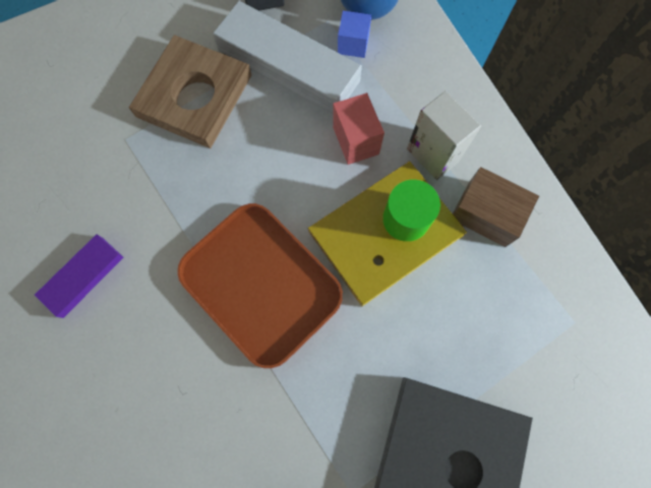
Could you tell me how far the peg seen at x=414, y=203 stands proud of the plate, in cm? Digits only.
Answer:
4
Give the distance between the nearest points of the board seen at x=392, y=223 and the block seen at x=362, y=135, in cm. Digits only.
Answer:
2
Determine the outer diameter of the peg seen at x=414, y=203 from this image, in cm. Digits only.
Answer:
4
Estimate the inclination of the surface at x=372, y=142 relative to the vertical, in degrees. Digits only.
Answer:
0
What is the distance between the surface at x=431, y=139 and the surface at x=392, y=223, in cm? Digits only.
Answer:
7
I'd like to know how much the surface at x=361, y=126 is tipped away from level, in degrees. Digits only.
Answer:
0
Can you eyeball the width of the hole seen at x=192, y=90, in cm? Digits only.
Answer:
4
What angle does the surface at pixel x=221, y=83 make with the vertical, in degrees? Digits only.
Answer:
90
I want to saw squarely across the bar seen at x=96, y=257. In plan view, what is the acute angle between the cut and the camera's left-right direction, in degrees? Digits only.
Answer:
42
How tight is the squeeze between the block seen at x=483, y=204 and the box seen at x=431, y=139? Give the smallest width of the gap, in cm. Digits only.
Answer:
2
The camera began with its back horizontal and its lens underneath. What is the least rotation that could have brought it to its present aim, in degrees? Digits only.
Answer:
15
